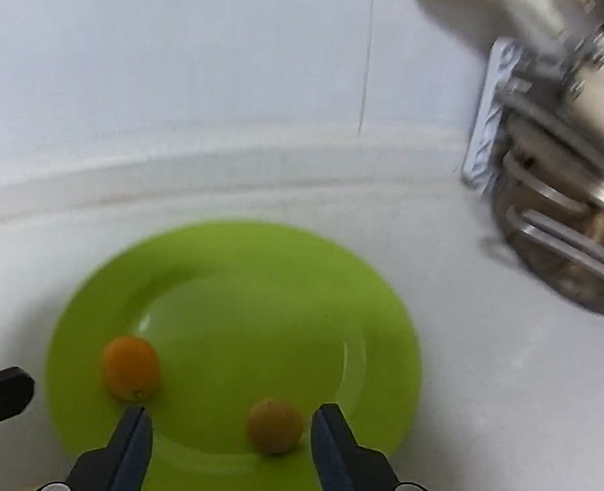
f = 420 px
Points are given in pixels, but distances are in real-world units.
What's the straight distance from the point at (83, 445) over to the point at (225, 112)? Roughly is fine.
Straight line: 29 centimeters.
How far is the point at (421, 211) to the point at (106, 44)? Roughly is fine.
Straight line: 32 centimeters.
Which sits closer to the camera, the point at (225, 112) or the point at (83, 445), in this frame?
The point at (83, 445) sits closer.
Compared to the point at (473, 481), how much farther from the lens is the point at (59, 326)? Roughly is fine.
I'd say 3 centimeters.
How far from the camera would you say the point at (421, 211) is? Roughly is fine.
It's about 39 centimeters away.
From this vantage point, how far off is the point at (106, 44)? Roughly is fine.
Roughly 29 centimeters.
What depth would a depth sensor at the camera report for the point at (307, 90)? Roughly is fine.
Roughly 37 centimeters.
